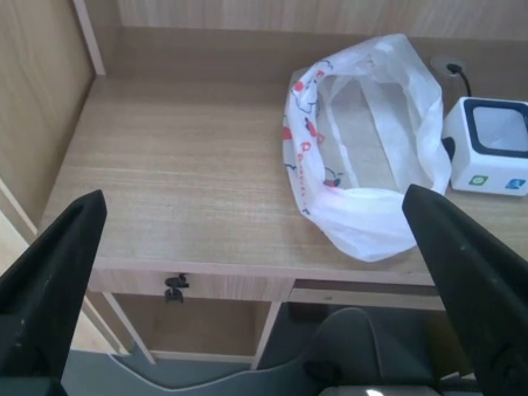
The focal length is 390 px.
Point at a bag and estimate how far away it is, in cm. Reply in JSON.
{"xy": [358, 140], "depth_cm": 54.4}
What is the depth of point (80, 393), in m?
1.024
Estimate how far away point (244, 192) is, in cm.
49.5
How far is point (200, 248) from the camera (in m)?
0.451
